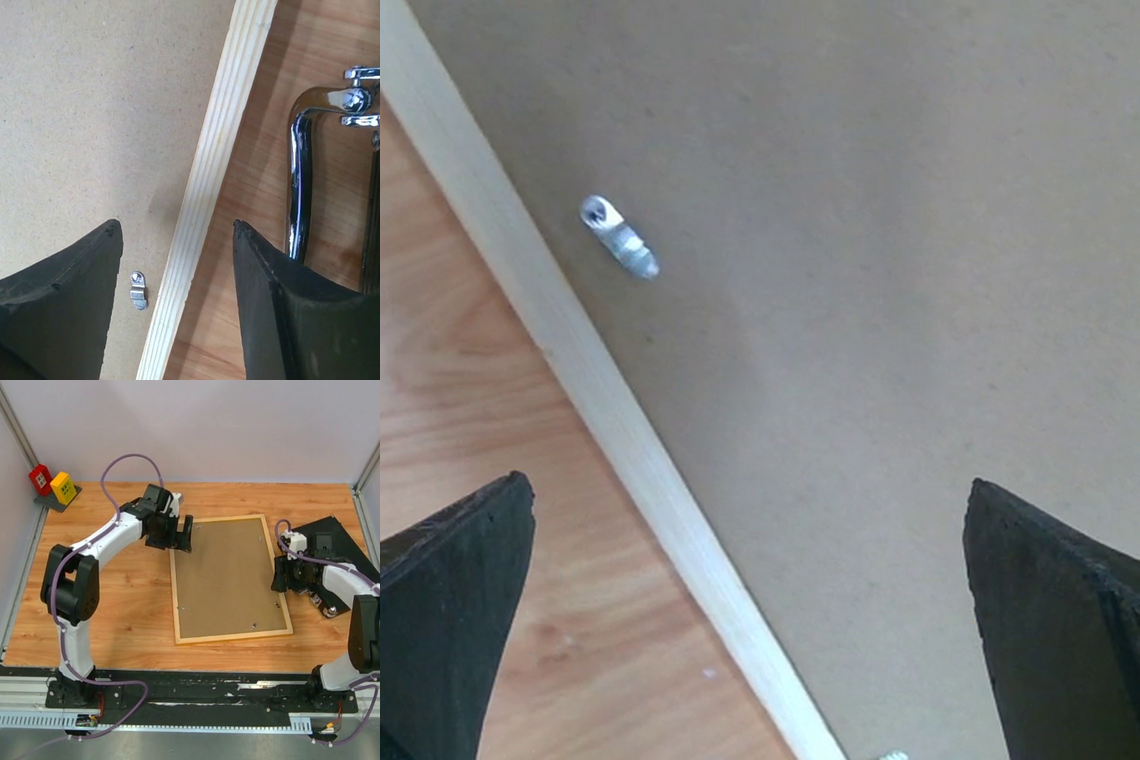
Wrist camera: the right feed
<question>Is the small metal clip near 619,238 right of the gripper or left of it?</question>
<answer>Left.</answer>
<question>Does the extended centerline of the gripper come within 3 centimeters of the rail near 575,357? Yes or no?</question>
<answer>No.</answer>
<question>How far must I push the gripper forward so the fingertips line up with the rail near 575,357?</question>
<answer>61 millimeters.</answer>
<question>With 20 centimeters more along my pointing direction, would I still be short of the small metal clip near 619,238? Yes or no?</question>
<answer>No.</answer>
